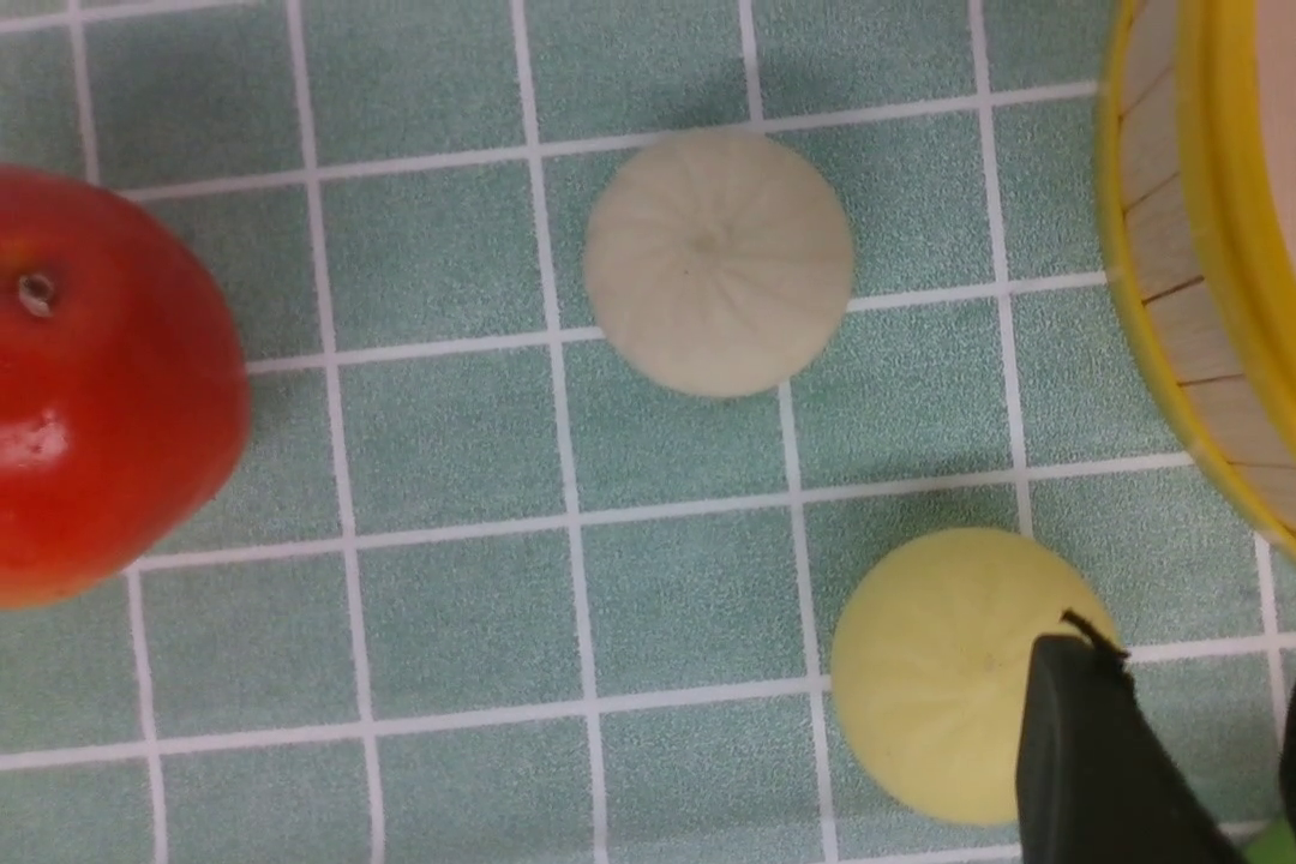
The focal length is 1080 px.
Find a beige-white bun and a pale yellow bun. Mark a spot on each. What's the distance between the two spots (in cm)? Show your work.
Beige-white bun: pixel (718, 261), depth ≈ 19.0 cm
Pale yellow bun: pixel (948, 672), depth ≈ 18.7 cm
Difference in the image plane ≈ 8.2 cm
Depth difference = 19.0 - 18.7 = 0.3 cm
Distance = sqrt(difference in the image plane^2 + depth difference^2) = sqrt(8.2^2 + 0.3^2) = 8.2 cm
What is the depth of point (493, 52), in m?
0.223
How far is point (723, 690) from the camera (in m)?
0.222
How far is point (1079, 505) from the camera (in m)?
0.220
